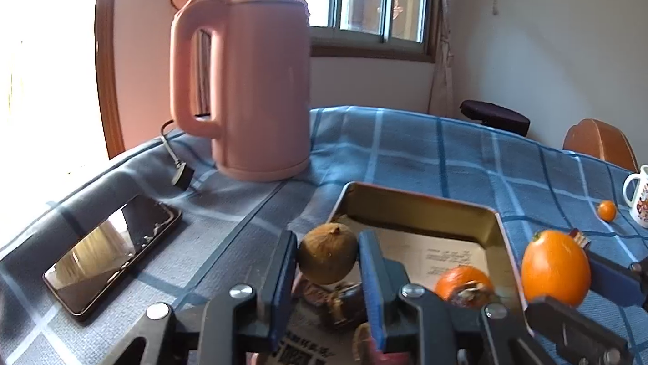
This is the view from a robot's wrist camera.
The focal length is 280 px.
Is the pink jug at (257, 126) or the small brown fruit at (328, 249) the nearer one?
The small brown fruit.
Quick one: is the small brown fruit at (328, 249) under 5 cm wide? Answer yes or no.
Yes.
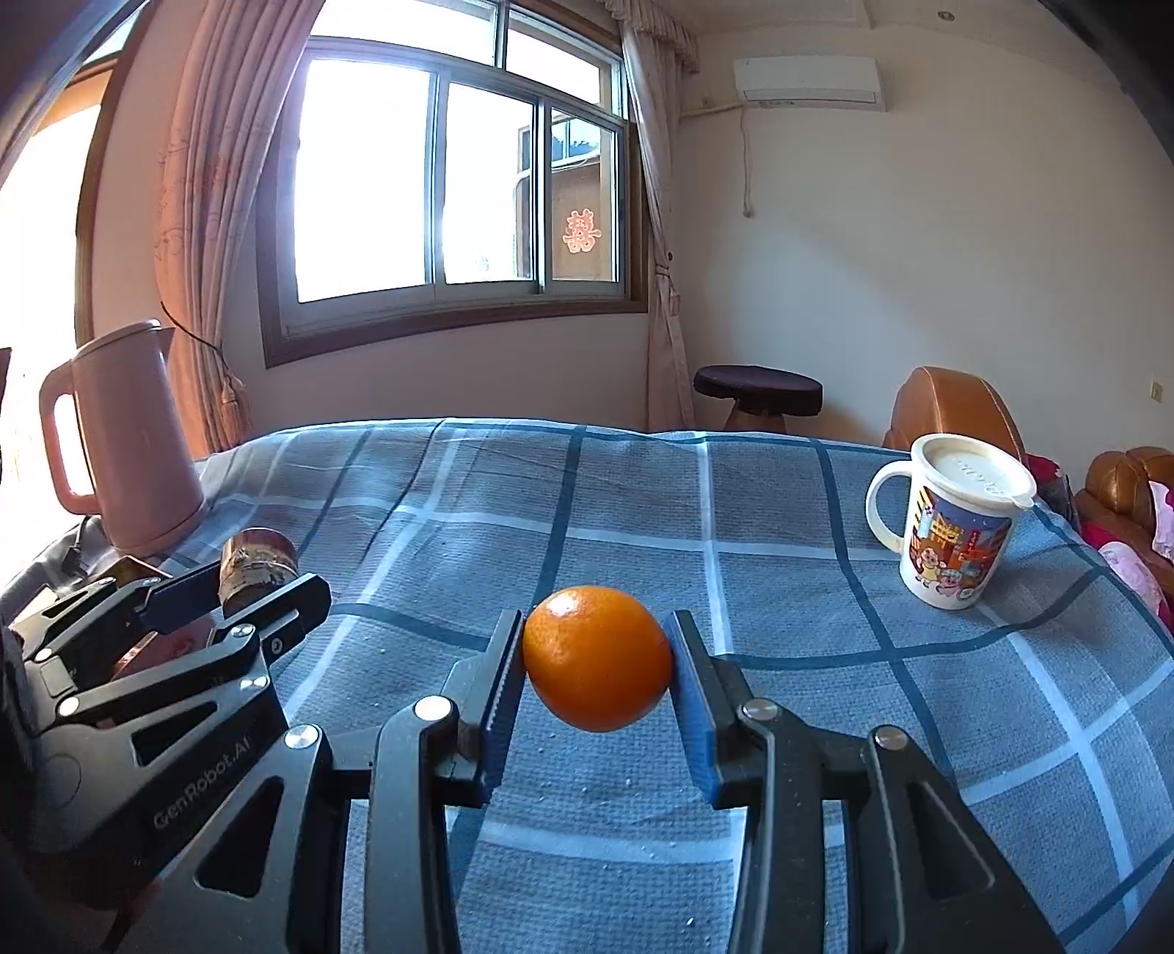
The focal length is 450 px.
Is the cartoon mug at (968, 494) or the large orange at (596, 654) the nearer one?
The large orange.
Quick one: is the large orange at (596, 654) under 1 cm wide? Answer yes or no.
No.
